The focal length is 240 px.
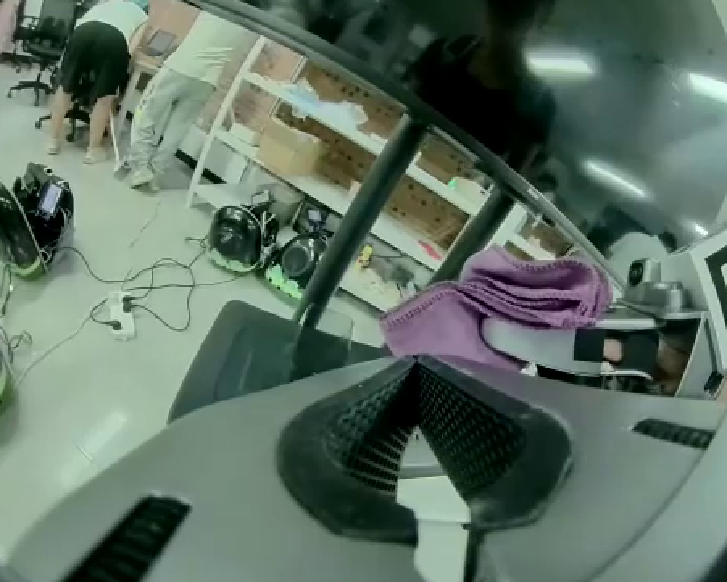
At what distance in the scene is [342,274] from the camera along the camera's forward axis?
433 mm

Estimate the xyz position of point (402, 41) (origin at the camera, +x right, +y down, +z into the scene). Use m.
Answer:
(0.027, -0.238, 0.157)

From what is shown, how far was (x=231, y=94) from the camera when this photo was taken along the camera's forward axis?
4.009 feet

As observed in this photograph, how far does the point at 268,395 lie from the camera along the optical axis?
0.085 m

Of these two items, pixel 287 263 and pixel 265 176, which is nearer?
pixel 287 263

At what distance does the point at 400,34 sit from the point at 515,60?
0.127 meters

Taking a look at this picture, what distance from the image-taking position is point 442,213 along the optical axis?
1954mm

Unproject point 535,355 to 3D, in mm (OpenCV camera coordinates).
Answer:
(92, 40, 115)

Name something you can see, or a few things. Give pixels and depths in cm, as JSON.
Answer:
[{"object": "cloth", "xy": [511, 300], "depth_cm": 11.8}]

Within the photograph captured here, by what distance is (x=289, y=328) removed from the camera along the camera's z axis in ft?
1.432

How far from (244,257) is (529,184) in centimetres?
137.3

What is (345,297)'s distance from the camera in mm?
1846

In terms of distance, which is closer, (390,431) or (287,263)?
(390,431)

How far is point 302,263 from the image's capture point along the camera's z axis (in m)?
1.363

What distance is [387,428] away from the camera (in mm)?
96

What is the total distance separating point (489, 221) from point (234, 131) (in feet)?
5.865

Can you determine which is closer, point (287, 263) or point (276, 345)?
point (276, 345)

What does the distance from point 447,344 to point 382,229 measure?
1.414 metres
